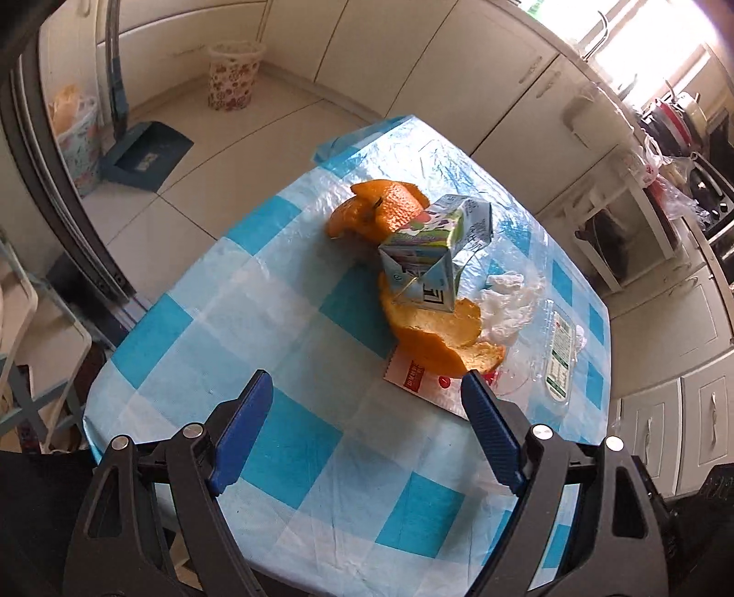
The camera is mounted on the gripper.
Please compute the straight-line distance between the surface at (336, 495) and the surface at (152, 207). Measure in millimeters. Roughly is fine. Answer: about 779 mm
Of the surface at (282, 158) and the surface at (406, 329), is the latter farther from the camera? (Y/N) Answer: N
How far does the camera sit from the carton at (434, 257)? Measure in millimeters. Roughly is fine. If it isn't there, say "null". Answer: about 146 mm
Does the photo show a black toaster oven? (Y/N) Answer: N
